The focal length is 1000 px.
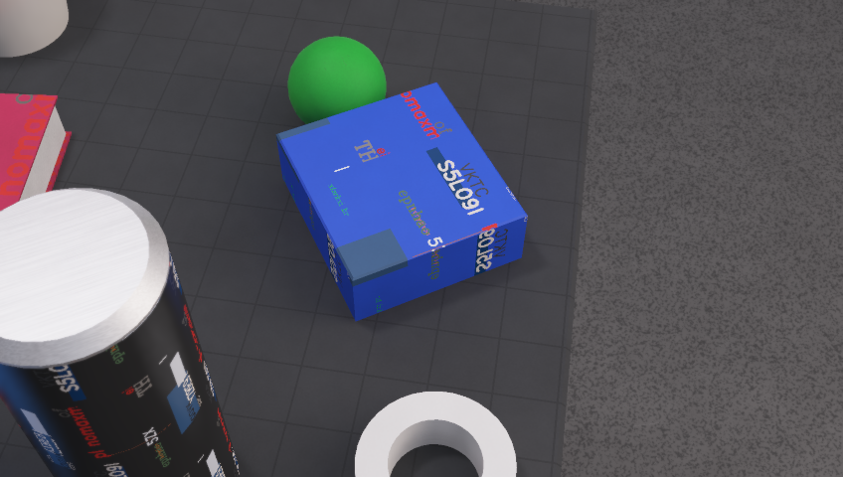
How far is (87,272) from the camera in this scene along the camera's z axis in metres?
0.238

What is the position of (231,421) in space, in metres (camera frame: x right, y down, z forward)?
(-0.069, 0.066, 0.363)

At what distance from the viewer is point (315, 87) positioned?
0.418m

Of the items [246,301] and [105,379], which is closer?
[105,379]

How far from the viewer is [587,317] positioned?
3.903ft

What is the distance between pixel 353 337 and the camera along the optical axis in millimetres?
385

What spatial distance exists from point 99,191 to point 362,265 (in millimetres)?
131

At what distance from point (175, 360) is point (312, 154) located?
6.29 inches

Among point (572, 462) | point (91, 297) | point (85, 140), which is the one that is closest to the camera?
point (91, 297)

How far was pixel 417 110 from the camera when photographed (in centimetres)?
41.9

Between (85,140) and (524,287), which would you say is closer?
(524,287)

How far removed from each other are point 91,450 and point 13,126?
0.674 ft

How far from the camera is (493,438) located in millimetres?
338

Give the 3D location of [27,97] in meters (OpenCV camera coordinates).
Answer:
(-0.169, -0.060, 0.429)

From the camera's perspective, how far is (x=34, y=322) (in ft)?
0.753

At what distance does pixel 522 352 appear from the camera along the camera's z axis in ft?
1.251

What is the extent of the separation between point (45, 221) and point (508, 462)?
0.553ft
